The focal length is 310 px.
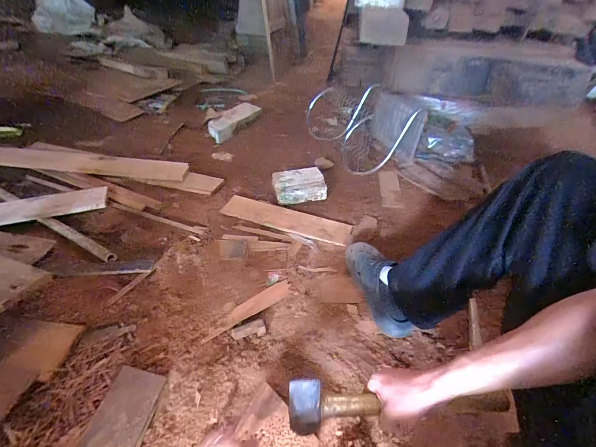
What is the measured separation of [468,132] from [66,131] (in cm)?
198.0

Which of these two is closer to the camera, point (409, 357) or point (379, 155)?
point (409, 357)

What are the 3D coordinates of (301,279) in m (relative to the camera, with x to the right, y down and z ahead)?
(0.008, 0.148, 0.809)

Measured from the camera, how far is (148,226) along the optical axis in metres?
0.906

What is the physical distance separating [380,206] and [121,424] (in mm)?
914

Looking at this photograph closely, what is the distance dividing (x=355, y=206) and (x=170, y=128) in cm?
89.6

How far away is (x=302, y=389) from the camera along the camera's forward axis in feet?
1.299

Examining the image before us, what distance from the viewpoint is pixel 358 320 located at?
28.81 inches

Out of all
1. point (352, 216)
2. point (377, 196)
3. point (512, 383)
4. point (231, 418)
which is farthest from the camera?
point (377, 196)

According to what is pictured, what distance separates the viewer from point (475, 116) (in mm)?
1718

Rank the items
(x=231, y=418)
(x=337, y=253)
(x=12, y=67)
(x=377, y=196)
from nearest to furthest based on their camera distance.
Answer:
(x=231, y=418)
(x=337, y=253)
(x=377, y=196)
(x=12, y=67)

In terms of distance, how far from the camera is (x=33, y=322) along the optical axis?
2.026 ft

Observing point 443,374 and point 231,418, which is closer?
point 443,374

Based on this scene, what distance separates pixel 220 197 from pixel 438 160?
97.7cm

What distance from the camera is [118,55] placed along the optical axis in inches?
84.90

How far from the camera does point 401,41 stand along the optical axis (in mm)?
1338

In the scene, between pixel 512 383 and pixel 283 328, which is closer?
pixel 512 383

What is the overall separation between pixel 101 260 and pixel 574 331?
3.052 ft

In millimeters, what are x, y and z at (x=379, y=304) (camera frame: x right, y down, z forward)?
(194, 194, 733)

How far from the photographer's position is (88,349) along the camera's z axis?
2.039 feet

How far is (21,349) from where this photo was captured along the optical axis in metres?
0.586

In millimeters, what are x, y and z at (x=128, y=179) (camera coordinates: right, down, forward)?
(-589, -154, 1064)

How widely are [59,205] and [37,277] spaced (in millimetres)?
337
